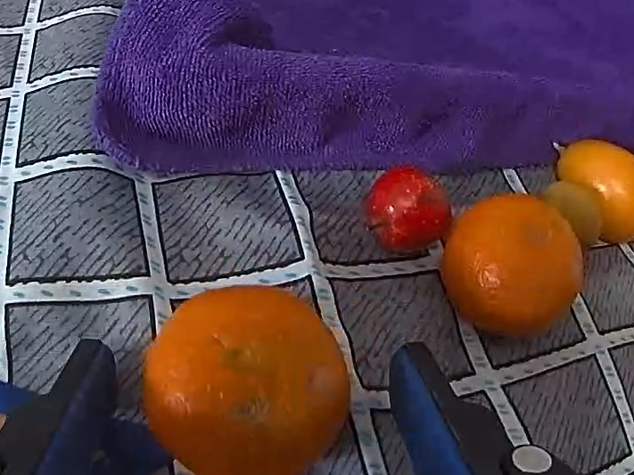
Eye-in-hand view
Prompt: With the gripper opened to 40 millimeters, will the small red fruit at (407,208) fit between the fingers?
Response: yes

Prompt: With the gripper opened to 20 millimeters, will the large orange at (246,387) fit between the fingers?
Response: no

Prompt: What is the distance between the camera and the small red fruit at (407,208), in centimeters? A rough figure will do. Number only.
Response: 14

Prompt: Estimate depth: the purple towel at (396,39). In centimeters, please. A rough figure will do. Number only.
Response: 22

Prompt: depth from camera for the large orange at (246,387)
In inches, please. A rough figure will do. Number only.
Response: 4

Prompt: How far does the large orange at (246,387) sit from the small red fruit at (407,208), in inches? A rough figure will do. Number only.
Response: 3

